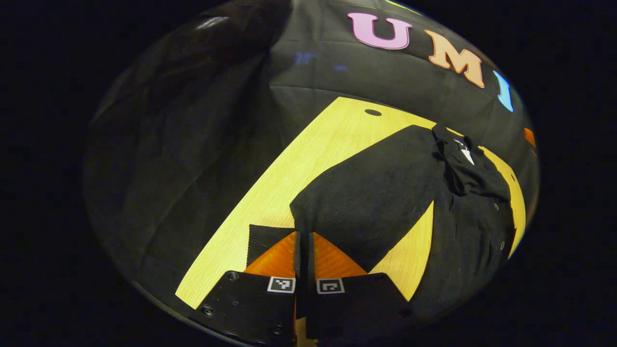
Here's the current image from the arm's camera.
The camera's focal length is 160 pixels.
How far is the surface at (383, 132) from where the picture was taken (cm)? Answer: Roughly 29.2 cm from the viewpoint.
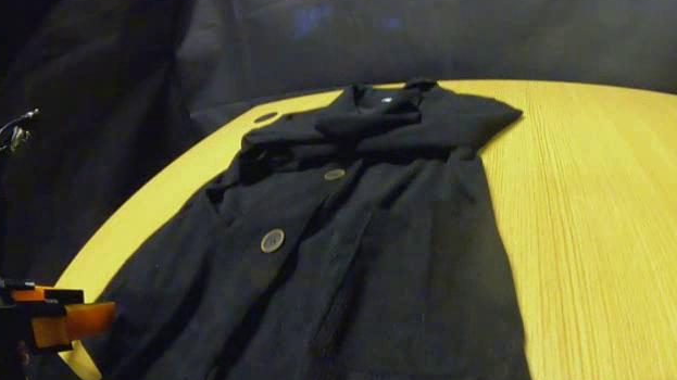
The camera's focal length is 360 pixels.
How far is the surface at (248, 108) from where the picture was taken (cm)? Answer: Roughly 118.6 cm from the viewpoint.
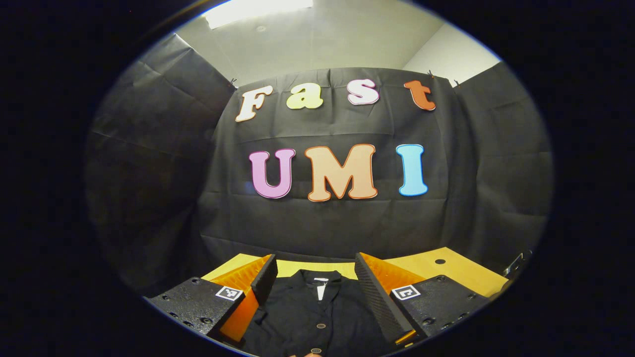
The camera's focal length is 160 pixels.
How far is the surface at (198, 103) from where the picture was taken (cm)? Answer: Roughly 60.3 cm from the viewpoint.
